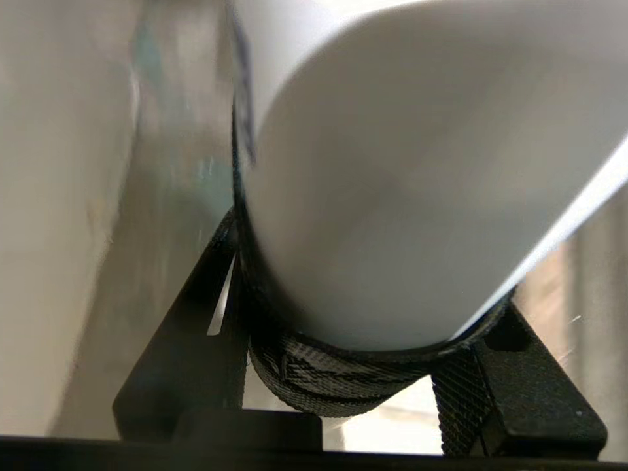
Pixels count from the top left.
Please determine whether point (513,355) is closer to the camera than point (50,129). Yes
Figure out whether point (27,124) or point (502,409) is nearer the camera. Point (502,409)
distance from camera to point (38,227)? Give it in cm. 28.4 centimetres
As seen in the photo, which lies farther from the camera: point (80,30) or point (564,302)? Point (80,30)
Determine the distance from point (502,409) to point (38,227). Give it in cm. 31.3 centimetres
